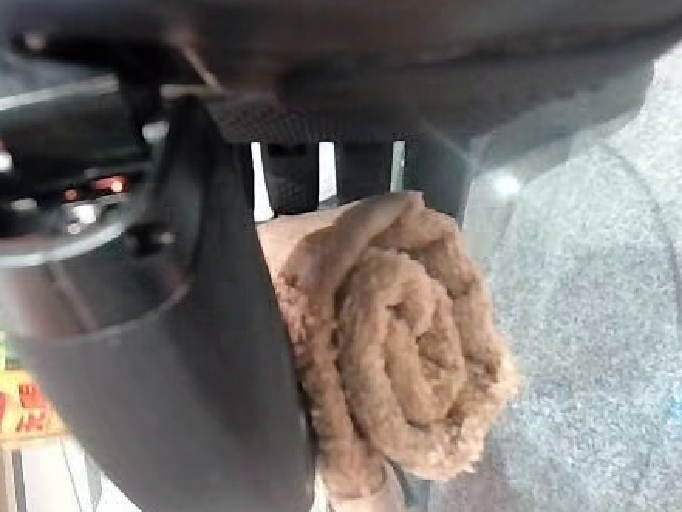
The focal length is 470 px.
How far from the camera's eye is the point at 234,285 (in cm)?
6.5

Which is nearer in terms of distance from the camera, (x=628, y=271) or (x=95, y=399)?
(x=95, y=399)

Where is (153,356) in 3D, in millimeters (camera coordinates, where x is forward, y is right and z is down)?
(59, -24, 13)

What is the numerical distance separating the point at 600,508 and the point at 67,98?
631 mm

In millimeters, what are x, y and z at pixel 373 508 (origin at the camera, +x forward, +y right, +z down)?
(98, 7, 53)

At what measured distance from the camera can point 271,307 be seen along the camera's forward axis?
74 mm

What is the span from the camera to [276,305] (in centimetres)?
7.7

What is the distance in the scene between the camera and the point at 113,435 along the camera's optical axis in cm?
6.6

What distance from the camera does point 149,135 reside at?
58mm

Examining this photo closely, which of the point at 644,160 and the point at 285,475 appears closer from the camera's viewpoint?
the point at 285,475

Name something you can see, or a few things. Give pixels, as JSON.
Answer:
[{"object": "cloth", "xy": [404, 341]}]

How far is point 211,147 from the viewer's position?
0.063 metres

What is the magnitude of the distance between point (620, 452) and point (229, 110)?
59.4 cm

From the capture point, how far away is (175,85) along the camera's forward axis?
0.061 m

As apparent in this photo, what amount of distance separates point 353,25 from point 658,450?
0.597m

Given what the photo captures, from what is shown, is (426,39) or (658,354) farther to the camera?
(658,354)

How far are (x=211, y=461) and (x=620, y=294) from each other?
57.4cm

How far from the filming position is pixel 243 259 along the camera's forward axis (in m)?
0.067
